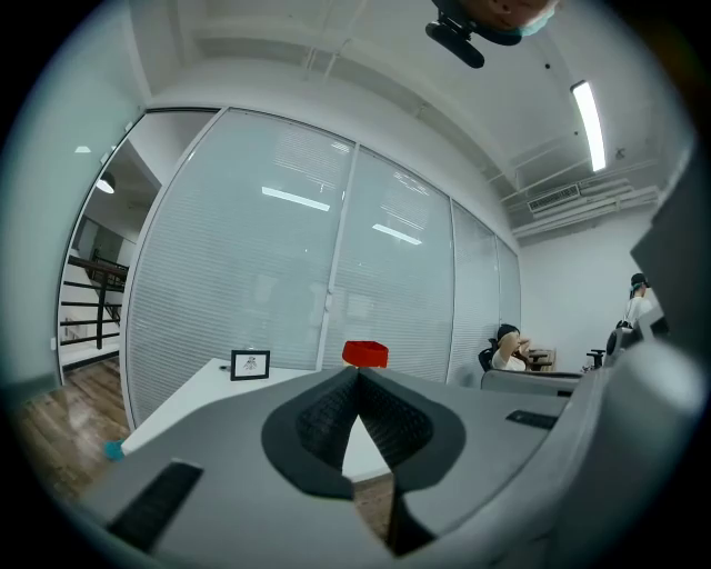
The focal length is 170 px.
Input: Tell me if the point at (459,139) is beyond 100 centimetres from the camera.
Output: Yes.
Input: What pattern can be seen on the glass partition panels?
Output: They have fine horizontal stripes, like closed blinds.
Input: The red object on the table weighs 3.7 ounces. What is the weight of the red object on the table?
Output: 3.7 ounces
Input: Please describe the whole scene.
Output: A grey gripper with dark jaws points toward a white table holding a red object and a small black-framed picture. Behind the table is a row of glass partitions, with an opening on the left that shows a dark railing and wood-look flooring. People are visible on the right, and part of a person's head shows at the top under a white ceiling with a bright strip light.
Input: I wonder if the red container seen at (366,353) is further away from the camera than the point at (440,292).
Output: No.
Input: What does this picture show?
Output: It is a fisheye view from a gripper facing a white table in an office with glass partition walls and a few people in the background.
